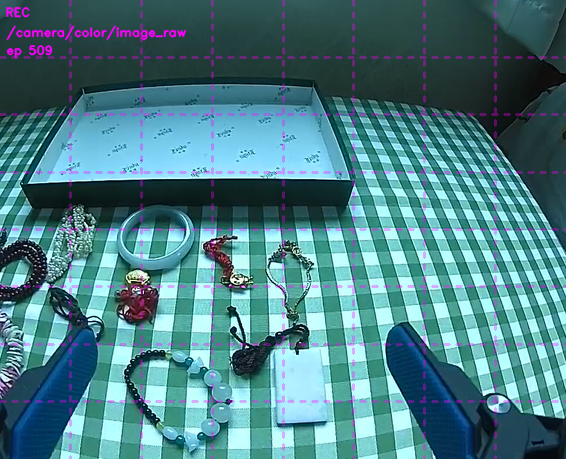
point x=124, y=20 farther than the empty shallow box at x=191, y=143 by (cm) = 10.0
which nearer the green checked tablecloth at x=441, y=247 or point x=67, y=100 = green checked tablecloth at x=441, y=247
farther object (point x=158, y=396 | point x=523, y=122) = point x=523, y=122
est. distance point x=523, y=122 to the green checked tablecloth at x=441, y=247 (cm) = 50.4
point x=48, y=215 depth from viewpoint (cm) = 30.5
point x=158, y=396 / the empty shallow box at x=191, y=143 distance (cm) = 28.3
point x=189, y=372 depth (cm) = 22.7
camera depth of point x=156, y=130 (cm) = 41.0
